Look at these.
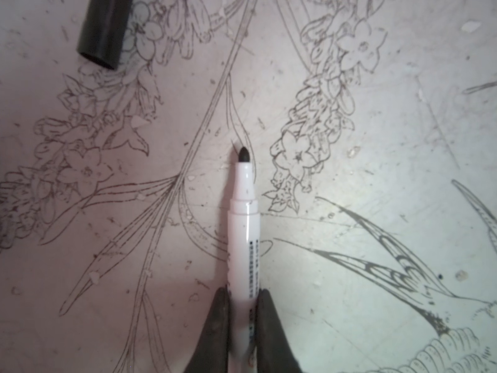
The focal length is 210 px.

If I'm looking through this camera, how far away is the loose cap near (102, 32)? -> about 7.7 cm
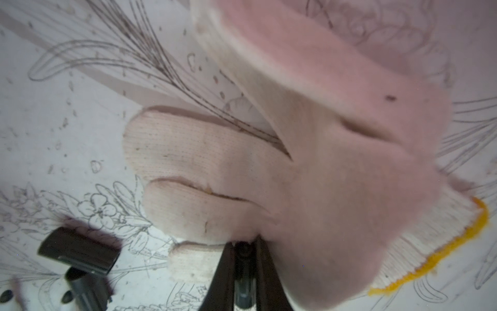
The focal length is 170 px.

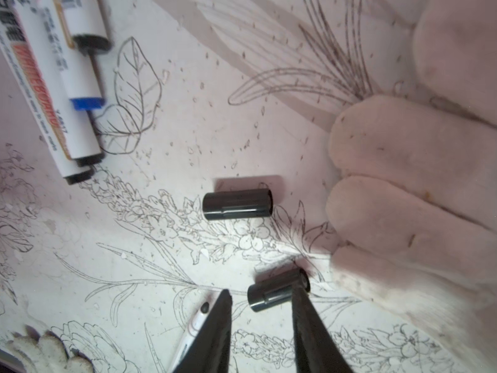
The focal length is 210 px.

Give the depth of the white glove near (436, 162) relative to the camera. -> about 7.6 cm
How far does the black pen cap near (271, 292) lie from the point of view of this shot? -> about 11.6 cm
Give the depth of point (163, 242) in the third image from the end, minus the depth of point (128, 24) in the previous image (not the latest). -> 2.6 cm
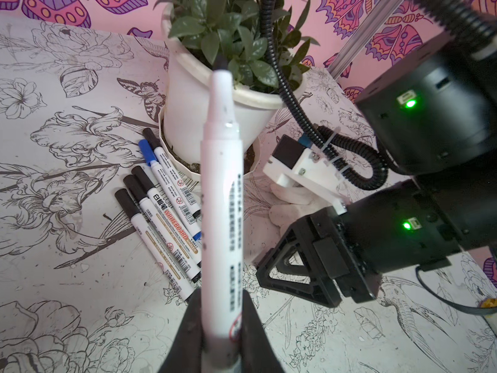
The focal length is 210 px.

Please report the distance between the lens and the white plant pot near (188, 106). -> about 21.6 cm
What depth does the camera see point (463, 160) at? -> about 13.7 cm
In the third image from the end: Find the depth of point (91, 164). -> about 8.7 cm
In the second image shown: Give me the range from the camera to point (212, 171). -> about 8.3 cm
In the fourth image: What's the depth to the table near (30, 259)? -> about 16.5 cm
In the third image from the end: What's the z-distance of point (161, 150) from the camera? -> about 8.2 cm
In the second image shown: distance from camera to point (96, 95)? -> about 7.7 cm
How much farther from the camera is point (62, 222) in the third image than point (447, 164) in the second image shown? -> 8.4 cm
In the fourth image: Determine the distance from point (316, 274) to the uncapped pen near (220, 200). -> about 14.4 cm
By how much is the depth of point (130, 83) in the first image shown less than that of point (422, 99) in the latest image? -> 4.3 cm
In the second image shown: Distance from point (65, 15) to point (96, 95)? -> about 2.8 cm
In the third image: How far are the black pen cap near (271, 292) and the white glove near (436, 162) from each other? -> about 9.6 cm
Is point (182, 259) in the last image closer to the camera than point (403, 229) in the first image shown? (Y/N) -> N
